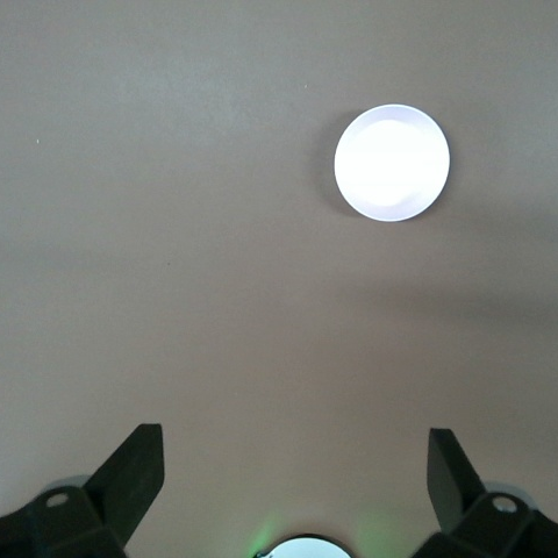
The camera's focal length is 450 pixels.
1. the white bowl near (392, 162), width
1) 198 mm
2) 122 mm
2
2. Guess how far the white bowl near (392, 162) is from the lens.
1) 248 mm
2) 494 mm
2
